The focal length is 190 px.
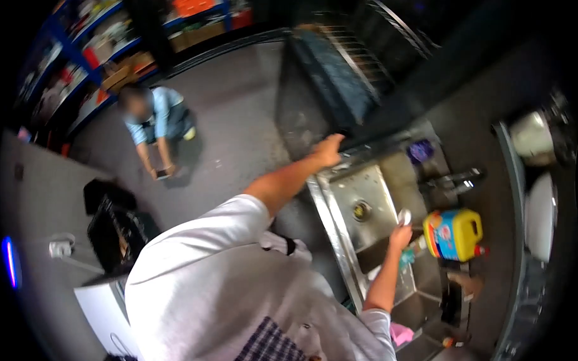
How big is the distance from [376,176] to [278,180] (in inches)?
31.22

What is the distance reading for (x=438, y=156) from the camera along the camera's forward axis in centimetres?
63.7

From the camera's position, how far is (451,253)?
0.522 metres

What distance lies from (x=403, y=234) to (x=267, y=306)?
0.522m

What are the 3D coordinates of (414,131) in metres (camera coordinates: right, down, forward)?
(0.544, -0.215, 0.700)

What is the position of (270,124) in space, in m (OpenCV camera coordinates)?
(-0.161, -0.481, 1.608)

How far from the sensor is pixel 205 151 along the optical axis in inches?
52.93

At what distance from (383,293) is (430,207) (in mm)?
532

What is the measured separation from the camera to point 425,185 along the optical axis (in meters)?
0.717

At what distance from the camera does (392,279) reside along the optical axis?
43.6cm

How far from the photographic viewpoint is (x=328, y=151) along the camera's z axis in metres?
0.549

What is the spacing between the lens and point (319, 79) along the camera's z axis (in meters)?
0.610

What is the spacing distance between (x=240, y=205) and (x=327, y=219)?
43.4 cm

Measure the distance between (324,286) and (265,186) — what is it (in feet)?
1.005

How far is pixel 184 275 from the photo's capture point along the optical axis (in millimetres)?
139

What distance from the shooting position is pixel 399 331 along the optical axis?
2.008 ft

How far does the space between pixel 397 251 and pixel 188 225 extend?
562 millimetres

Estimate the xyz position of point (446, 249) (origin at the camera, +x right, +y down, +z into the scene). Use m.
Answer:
(0.630, 0.280, 0.552)
